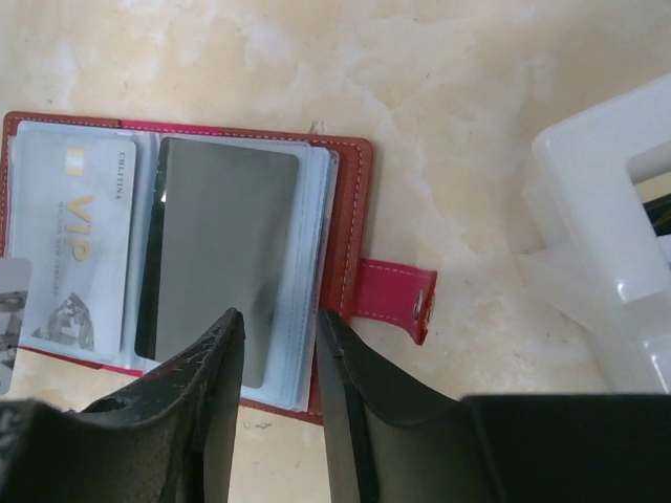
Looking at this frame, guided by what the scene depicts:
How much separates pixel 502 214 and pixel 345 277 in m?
0.056

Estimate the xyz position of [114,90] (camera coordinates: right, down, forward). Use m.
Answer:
(-0.090, -0.066, 0.177)

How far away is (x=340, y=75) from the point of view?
0.531ft

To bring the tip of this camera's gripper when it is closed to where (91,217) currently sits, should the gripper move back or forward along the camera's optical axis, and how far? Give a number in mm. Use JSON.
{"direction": "forward", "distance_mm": 23}

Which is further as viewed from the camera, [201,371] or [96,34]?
[96,34]

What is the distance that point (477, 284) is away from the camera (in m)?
0.159

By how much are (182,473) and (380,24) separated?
15.0 cm

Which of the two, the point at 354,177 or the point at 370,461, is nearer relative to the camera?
the point at 370,461

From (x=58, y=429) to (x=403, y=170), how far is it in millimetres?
140

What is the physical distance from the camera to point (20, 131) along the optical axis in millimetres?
172

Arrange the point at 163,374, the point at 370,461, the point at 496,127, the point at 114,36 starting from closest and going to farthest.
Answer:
1. the point at 370,461
2. the point at 163,374
3. the point at 496,127
4. the point at 114,36

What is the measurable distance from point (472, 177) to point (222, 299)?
0.319 ft

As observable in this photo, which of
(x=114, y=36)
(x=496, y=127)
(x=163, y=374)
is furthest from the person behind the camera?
(x=114, y=36)

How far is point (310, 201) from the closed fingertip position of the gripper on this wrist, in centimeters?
4.0

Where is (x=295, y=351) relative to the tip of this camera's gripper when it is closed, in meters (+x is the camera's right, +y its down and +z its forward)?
(0.003, 0.014, 0.013)

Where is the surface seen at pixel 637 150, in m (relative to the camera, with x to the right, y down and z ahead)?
(0.049, -0.016, 0.078)

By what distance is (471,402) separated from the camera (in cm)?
3.8

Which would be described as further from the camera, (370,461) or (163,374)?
(163,374)

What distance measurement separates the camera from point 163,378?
0.085 meters

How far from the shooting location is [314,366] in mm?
166

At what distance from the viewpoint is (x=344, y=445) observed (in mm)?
88

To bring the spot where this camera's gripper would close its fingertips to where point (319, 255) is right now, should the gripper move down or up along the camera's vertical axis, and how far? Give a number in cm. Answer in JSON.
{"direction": "up", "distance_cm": 2.0}

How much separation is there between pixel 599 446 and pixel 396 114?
14.0 cm

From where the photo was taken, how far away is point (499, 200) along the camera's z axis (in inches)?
6.15

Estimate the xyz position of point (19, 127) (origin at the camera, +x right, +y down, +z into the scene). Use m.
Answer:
(-0.129, -0.051, 0.173)

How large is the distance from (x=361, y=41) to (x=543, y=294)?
0.106 meters

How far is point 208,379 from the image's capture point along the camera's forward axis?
0.284 ft
